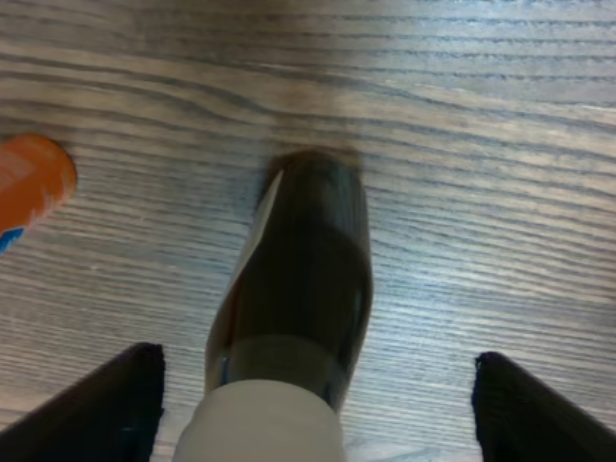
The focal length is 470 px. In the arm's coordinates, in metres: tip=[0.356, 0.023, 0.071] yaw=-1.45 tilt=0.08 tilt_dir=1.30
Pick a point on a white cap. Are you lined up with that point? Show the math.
White cap: at (265, 420)
Spot straight below the gripper: (330, 205)
Gap right in the image ≈ -0.006 m
Gap up in the image ≈ 0.010 m, ignoring height (the point only appears below the landing spot because of the viewpoint)
Image right, in the arm's axes = (cos(yaw), sin(yaw)) = (cos(-1.45), sin(-1.45)) = (0.121, -0.993)
Image up, in the arm's axes = (-sin(yaw), cos(yaw)) = (0.993, 0.121)
Move = gap right × image right + gap up × image up = -0.006 × (0.121, -0.993) + 0.010 × (0.993, 0.121) = (0.009, 0.007) m
Target = tip + move = (0.356, 0.023) + (0.009, 0.007) = (0.365, 0.030) m
Distance to move = √(0.009² + 0.007²) = 0.011 m
Lined up (within 0.02 m)? 0.011 < 0.02, so yes
